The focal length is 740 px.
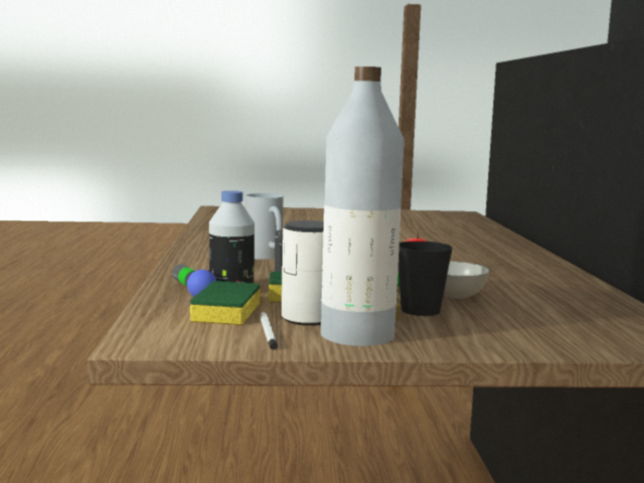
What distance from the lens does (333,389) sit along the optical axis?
7.939ft

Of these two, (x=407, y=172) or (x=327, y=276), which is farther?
(x=407, y=172)

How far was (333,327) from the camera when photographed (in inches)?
33.47

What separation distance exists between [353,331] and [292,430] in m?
1.35

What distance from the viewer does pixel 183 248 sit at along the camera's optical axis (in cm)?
136.6

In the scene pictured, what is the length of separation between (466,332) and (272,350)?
0.25m

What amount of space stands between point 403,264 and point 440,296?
0.07 m

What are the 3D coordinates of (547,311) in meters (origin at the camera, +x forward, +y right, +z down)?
(1.009, 0.308, 0.095)

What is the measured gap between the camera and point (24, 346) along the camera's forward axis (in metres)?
2.75

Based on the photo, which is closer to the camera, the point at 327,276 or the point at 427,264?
the point at 327,276

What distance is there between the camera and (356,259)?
0.82 metres

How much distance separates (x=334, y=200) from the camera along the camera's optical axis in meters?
0.83

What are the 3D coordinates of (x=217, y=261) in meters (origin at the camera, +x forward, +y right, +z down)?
(1.030, -0.145, 0.027)

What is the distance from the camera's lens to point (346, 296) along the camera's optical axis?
0.83 meters

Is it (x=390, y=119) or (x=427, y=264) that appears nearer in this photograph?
(x=390, y=119)

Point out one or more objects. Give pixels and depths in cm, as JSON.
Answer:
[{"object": "can", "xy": [302, 272], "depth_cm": 89.7}, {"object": "bottle", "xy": [362, 217], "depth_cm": 81.5}, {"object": "mug", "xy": [265, 221], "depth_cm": 127.6}, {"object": "cup", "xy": [423, 276], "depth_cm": 95.2}]

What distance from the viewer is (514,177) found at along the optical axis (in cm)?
173.9

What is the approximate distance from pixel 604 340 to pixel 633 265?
1.044 ft
